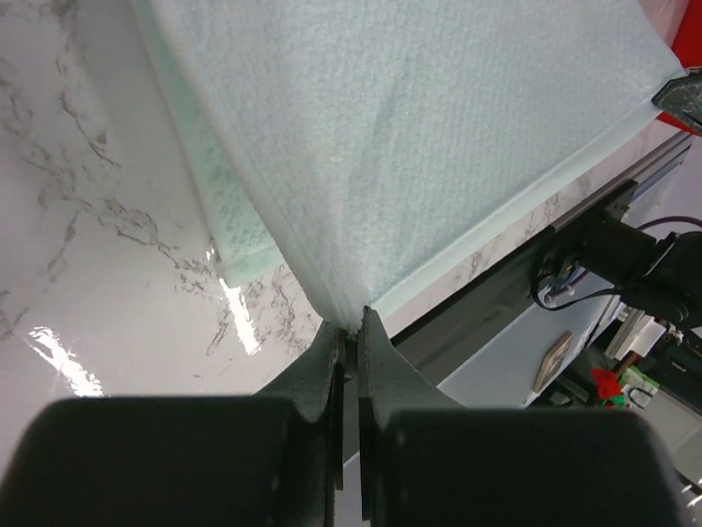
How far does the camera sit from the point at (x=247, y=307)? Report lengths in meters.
around 0.200 meters
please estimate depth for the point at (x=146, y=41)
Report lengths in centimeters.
around 11.8 centimeters
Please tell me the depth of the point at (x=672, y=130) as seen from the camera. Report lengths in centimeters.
around 52.4 centimeters
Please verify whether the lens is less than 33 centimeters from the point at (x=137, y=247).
yes
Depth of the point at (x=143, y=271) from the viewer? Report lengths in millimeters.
around 155 millimeters
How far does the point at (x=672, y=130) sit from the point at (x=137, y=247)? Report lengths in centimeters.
around 61.9 centimeters
